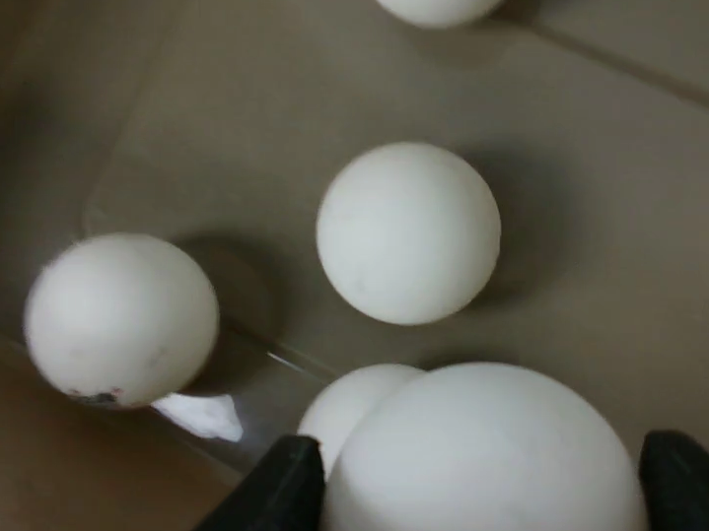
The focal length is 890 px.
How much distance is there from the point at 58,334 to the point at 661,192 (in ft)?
0.497

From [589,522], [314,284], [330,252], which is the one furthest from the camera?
[314,284]

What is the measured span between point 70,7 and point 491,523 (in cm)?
20.7

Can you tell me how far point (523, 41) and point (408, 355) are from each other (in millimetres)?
90

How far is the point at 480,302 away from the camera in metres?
0.234

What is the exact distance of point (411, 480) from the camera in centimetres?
10.5

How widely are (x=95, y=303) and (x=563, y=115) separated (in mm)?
126

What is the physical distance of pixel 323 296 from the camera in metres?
0.245

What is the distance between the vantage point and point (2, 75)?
0.810 feet

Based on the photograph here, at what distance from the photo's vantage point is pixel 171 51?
0.265 m

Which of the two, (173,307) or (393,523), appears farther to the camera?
(173,307)

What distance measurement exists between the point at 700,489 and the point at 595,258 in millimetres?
139

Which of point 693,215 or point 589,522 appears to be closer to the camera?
point 589,522

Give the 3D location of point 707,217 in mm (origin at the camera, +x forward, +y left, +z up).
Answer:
(222, -90, 12)

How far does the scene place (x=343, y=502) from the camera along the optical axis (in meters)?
0.109

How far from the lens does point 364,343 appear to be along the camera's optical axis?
0.241 m

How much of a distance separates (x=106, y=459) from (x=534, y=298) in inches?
4.37

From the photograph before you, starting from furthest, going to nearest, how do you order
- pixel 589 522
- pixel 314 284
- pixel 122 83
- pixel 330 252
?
pixel 122 83, pixel 314 284, pixel 330 252, pixel 589 522

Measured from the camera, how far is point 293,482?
103mm

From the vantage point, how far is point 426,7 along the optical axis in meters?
0.223

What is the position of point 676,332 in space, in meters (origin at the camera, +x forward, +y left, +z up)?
(0.220, -0.082, -0.017)

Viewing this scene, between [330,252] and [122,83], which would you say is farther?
[122,83]

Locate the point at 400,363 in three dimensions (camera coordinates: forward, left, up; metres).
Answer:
(0.238, -0.012, -0.026)
